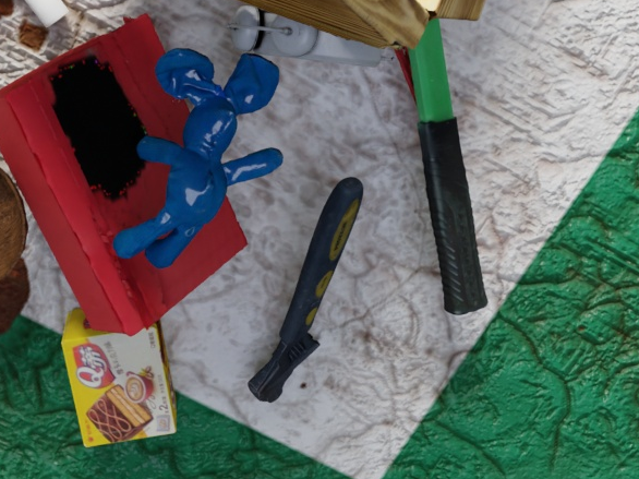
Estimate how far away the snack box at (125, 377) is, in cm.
87.4
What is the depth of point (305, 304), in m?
0.811
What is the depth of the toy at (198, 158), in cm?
69.9
